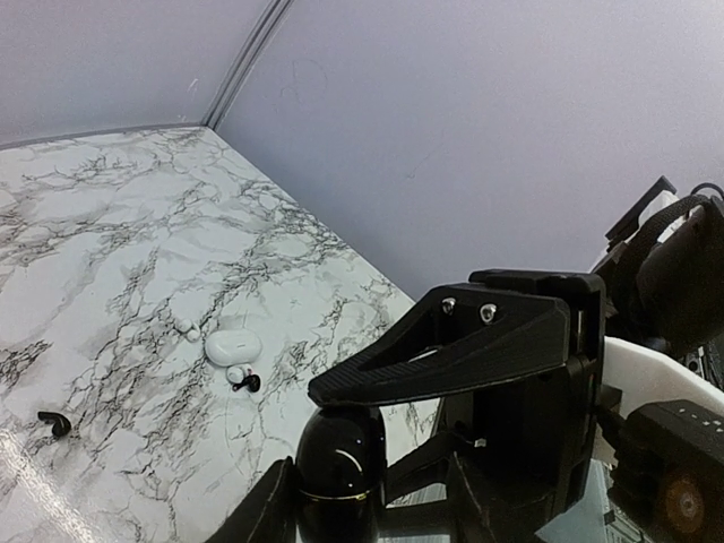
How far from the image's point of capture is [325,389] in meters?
0.103

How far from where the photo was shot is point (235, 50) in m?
0.682

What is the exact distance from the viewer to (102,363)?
287mm

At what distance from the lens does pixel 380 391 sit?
0.102 metres

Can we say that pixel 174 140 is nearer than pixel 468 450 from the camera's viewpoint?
No

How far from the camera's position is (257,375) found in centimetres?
38.2

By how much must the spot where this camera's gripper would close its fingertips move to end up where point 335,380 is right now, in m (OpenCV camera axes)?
(-0.011, -0.024, 0.015)

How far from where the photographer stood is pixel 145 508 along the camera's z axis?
0.741ft

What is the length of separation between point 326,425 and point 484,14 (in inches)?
29.22

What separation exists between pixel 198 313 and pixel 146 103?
46.7cm

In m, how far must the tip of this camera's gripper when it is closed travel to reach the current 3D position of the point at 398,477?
0.056

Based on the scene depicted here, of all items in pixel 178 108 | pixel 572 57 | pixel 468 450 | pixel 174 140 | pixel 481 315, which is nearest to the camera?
pixel 481 315

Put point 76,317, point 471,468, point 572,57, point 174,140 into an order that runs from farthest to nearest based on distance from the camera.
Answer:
point 174,140 → point 572,57 → point 76,317 → point 471,468

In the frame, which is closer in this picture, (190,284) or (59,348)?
(59,348)

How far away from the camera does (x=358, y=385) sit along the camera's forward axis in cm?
10.3

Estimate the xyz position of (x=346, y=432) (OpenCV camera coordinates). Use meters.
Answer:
(-0.006, 0.039, 0.092)

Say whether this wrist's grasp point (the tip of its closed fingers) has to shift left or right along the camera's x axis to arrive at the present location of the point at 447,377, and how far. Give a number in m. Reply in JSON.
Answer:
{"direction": "right", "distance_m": 0.021}

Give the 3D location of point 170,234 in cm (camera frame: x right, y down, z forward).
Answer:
(-26.5, -5.9, 46.0)

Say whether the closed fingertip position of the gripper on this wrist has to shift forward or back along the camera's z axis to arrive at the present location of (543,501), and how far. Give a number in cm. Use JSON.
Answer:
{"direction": "forward", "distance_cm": 2.1}

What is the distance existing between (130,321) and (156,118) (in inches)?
19.56

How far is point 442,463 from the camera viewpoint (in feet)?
0.496

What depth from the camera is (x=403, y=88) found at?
0.665 meters

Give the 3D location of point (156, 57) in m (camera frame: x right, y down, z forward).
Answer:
(-0.372, -0.388, 0.520)

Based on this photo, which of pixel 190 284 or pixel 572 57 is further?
pixel 572 57

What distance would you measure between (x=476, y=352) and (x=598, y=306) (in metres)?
0.055

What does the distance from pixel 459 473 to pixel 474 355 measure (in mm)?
35

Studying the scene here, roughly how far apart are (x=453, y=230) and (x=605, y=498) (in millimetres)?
705
